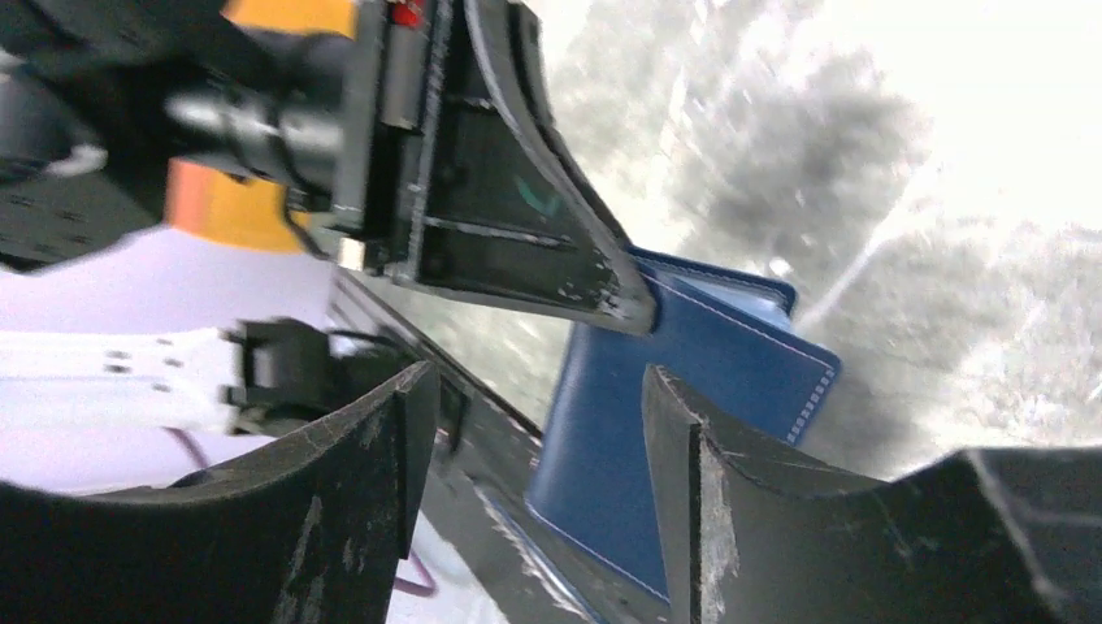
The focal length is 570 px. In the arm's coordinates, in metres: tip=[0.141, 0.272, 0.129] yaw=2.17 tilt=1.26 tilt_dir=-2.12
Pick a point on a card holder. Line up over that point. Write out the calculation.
Card holder: at (721, 338)
Spot straight below the gripper: (796, 391)
Error right in the picture ≈ 0.015 m (as if seen from straight overhead; perspective puts the point's pixel left of the landing spot)
Error up in the picture ≈ 0.014 m
Picture right, in the arm's axes = (cos(yaw), sin(yaw)) = (cos(2.17), sin(2.17)) = (-0.564, 0.826)
Picture up, in the arm's axes = (-sin(yaw), cos(yaw)) = (-0.826, -0.564)
Move = error right × picture right + error up × picture up = 0.015 × (-0.564, 0.826) + 0.014 × (-0.826, -0.564) = (-0.020, 0.004) m
New position = tip + move = (0.141, 0.272) + (-0.020, 0.004) = (0.121, 0.276) m
Distance to move = √((-0.020)² + 0.004²) = 0.02040 m
Lined up already (within 0.02 m)? 0.02040 ≥ 0.02, so no
